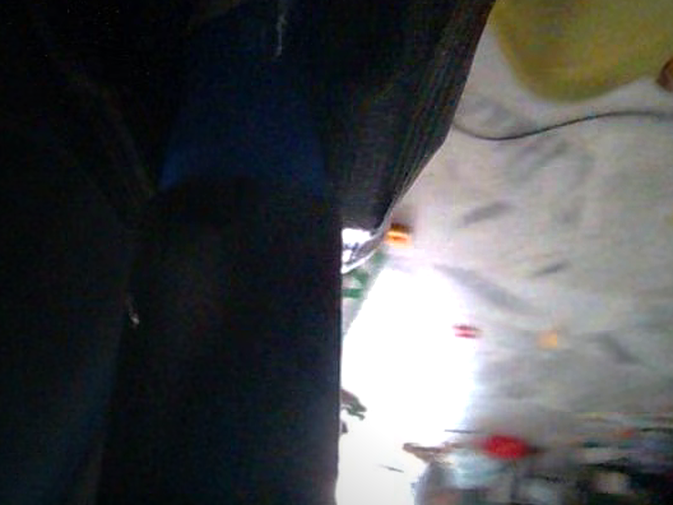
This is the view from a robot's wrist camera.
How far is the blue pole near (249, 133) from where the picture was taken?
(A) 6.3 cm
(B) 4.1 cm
(A)
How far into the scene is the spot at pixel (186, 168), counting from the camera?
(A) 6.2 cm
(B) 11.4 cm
(A)
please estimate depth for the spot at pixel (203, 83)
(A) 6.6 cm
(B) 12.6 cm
(A)
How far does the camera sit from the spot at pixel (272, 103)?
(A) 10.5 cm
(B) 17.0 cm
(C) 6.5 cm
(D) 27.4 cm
(C)
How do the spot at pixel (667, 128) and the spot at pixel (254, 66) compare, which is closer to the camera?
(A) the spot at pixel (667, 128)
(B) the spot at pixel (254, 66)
(B)
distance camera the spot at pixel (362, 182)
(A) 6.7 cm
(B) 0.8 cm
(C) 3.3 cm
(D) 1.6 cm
(A)
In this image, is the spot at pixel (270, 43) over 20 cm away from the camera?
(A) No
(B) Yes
(A)
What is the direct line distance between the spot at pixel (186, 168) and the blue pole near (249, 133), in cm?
0.9 cm.
